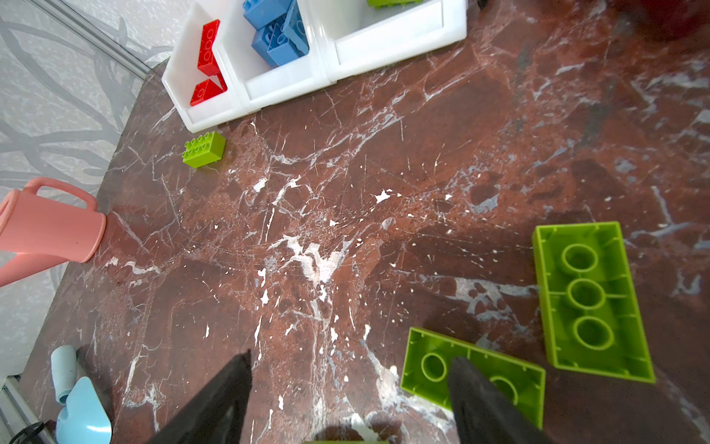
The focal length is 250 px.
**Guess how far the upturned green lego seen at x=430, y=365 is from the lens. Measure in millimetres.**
around 142 millimetres

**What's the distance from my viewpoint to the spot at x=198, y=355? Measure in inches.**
around 10.3 inches

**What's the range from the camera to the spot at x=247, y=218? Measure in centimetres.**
around 28.6 centimetres

